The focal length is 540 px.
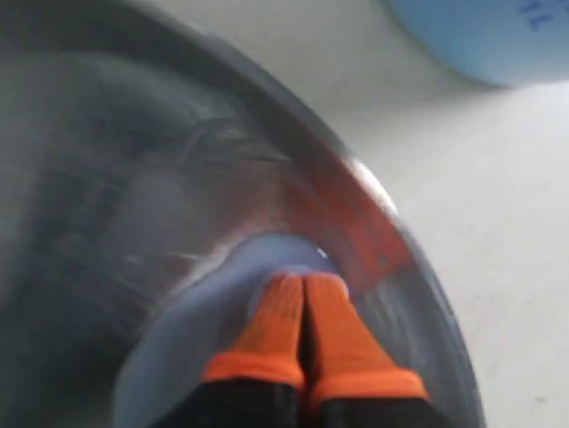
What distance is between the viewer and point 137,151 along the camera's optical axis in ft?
0.364

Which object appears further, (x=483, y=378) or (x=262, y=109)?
(x=483, y=378)

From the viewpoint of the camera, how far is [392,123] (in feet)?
0.425

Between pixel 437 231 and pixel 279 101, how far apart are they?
0.180 ft

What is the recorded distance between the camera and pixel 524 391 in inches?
6.07

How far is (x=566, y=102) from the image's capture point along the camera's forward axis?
0.472 feet

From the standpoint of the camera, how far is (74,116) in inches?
4.18

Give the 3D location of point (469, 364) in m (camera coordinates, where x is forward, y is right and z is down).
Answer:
(0.144, 0.048, 0.039)

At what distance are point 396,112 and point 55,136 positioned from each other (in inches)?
2.97

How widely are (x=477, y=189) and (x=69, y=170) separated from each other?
0.319 ft

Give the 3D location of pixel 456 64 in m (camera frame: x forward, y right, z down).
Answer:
(0.125, 0.040, -0.035)

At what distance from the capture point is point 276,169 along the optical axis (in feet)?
0.386

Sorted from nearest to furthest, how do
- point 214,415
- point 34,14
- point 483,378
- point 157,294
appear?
point 214,415, point 34,14, point 157,294, point 483,378

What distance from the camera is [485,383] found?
15.0 cm

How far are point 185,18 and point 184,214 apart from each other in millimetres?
40

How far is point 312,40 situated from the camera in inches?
4.76

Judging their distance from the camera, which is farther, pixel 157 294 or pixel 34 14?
pixel 157 294

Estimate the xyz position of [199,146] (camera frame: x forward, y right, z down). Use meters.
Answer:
(0.113, -0.018, -0.014)

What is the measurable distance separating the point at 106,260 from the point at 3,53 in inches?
1.71

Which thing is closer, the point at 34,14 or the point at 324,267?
the point at 34,14

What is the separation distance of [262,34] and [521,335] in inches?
4.17

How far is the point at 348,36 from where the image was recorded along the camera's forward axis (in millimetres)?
123

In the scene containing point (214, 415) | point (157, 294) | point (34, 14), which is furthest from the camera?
point (157, 294)
